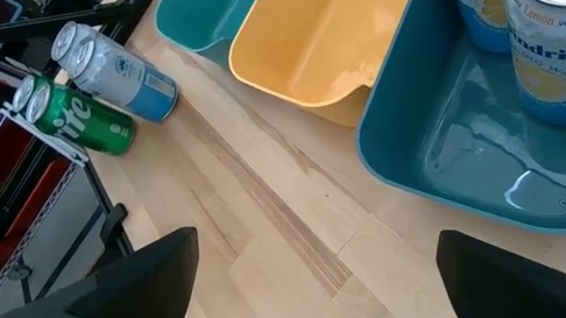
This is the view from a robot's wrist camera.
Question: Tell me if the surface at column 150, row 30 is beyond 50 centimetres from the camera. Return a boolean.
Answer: true

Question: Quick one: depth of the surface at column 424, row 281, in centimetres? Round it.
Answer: It's about 27 centimetres away.

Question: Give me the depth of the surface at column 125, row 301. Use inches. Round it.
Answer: It's about 3 inches away.

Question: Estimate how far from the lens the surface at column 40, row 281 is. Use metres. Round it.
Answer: Roughly 2.19 metres from the viewpoint.

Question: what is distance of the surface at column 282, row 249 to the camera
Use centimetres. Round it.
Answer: It's about 34 centimetres away.

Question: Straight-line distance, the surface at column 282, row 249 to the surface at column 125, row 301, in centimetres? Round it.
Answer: The distance is about 28 centimetres.

